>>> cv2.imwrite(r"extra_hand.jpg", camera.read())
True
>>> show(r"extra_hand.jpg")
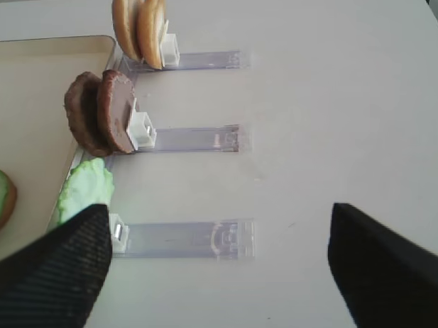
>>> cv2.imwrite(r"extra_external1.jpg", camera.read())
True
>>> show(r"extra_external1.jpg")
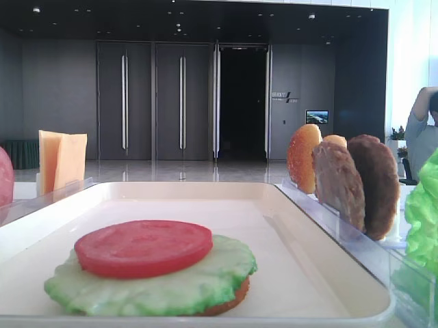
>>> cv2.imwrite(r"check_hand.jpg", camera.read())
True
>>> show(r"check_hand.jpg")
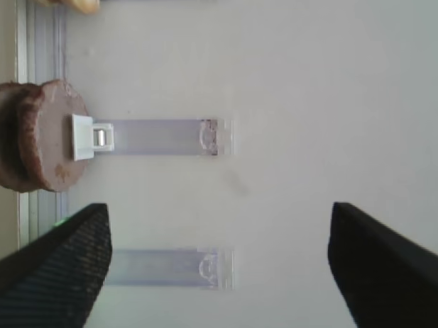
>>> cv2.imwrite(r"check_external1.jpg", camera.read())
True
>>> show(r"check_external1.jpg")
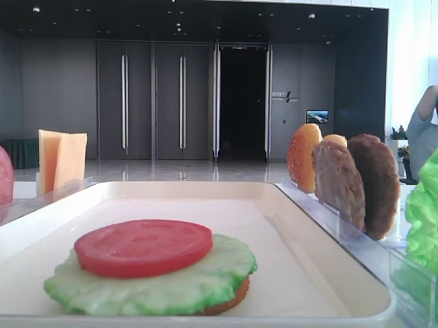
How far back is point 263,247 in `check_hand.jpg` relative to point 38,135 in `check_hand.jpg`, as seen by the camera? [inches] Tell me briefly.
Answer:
3.4 inches more distance.
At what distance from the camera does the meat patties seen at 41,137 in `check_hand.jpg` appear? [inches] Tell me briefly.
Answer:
Looks like 10.0 inches.
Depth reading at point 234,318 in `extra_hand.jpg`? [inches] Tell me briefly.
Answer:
11.8 inches or so.
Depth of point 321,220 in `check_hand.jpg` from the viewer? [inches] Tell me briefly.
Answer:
Estimated at 13.0 inches.
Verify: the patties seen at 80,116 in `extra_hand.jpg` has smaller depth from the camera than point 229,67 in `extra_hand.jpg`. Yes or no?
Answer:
yes
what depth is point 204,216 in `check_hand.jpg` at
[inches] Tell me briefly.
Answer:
13.3 inches or so.
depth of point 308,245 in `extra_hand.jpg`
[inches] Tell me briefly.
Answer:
Maybe 13.0 inches.
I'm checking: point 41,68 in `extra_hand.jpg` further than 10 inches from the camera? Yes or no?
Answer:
yes
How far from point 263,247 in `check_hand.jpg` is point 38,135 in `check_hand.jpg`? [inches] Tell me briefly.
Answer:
Estimated: 8.6 inches.
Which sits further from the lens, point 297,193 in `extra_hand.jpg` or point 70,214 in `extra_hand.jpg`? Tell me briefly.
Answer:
Probably point 297,193 in `extra_hand.jpg`.
